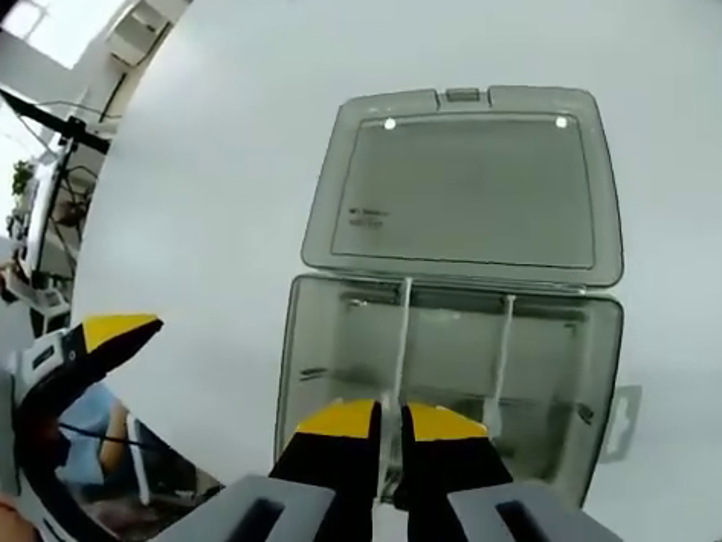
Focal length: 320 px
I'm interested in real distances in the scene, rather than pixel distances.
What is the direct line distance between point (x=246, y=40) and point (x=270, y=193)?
Around 27 centimeters.
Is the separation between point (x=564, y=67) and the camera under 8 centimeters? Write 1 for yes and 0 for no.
0
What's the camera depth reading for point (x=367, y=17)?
Roughly 25 centimeters.
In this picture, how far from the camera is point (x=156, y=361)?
The camera is 28 centimeters from point (x=156, y=361).
